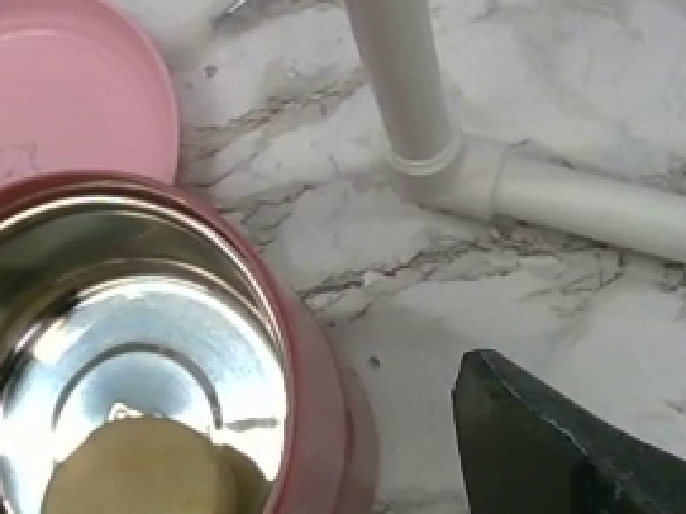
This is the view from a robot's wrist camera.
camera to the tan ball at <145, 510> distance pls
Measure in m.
0.284 m.
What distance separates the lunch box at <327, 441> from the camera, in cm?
29.3 cm.
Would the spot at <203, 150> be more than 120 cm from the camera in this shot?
No.
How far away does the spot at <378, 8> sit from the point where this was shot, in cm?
29.4 cm.
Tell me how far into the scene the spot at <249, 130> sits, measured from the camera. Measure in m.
0.472 m.
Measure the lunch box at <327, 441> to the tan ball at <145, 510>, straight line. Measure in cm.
5.7 cm.
